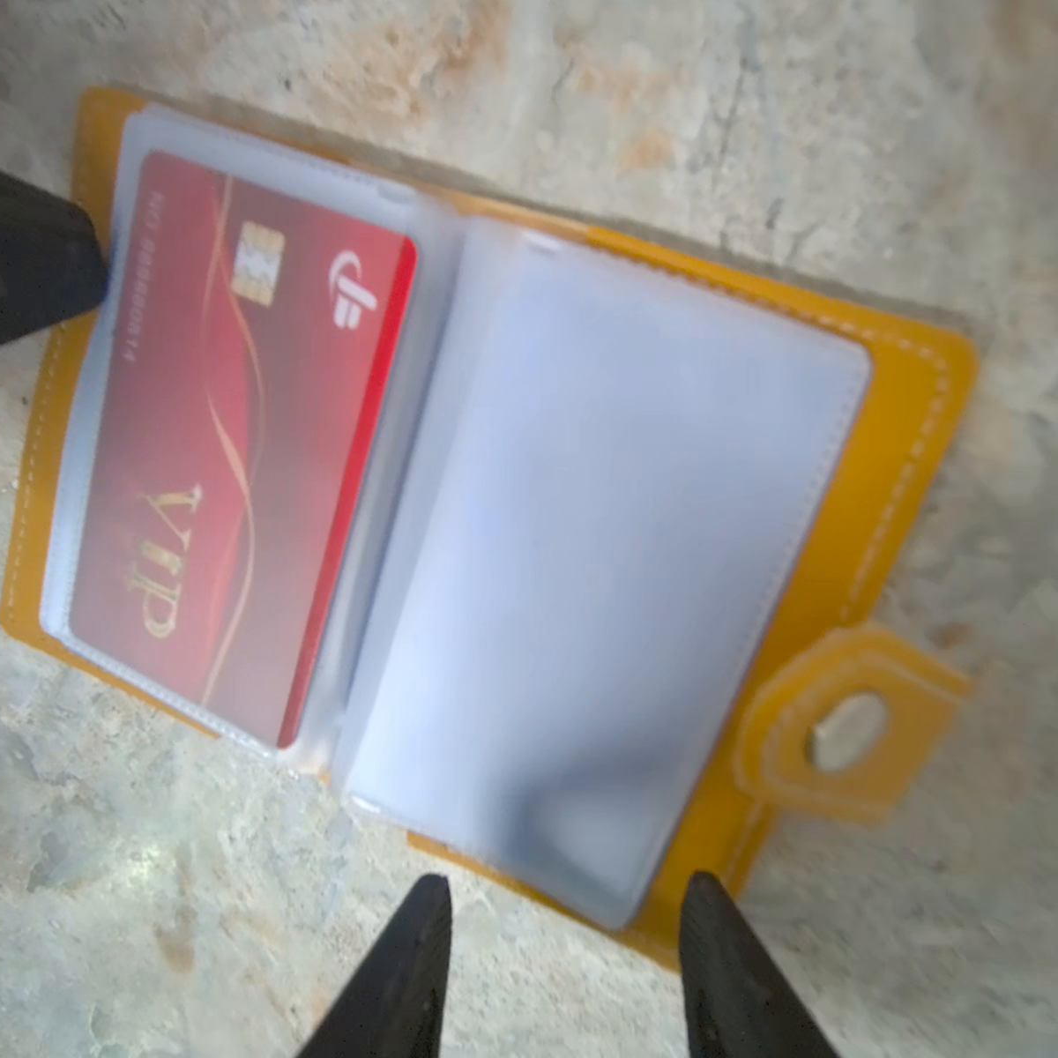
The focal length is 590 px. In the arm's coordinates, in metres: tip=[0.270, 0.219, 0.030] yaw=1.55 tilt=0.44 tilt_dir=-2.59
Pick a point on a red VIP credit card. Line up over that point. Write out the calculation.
Red VIP credit card: at (234, 459)
Spot straight below the gripper: (563, 873)
Offset right in the picture ≈ -0.058 m
Offset up in the picture ≈ 0.068 m
Picture right, in the arm's axes = (cos(yaw), sin(yaw)) = (cos(1.55), sin(1.55)) = (0.021, 1.000)
Picture up, in the arm's axes = (-sin(yaw), cos(yaw)) = (-1.000, 0.021)
Move = offset right * picture right + offset up * picture up = -0.058 * (0.021, 1.000) + 0.068 * (-1.000, 0.021) = (-0.069, -0.057) m
Goal = tip + move = (0.270, 0.219) + (-0.069, -0.057) = (0.201, 0.162) m
Length of the move = sqrt((-0.069)^2 + (-0.057)^2) = 0.089 m
Lined up already (within 0.02 m)? 0.089 >= 0.02, so no
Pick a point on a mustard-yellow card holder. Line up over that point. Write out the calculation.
Mustard-yellow card holder: at (904, 413)
Spot straight below the gripper: (563, 873)
Offset right in the picture ≈ 0.051 m
Offset up in the picture ≈ 0.072 m
Picture right, in the arm's axes = (cos(yaw), sin(yaw)) = (cos(1.55), sin(1.55)) = (0.021, 1.000)
Picture up, in the arm's axes = (-sin(yaw), cos(yaw)) = (-1.000, 0.021)
Move = offset right * picture right + offset up * picture up = 0.051 * (0.021, 1.000) + 0.072 * (-1.000, 0.021) = (-0.071, 0.053) m
Goal = tip + move = (0.270, 0.219) + (-0.071, 0.053) = (0.199, 0.272) m
Length of the move = sqrt((-0.071)^2 + 0.053^2) = 0.089 m
Lined up already (within 0.02 m)? 0.089 >= 0.02, so no
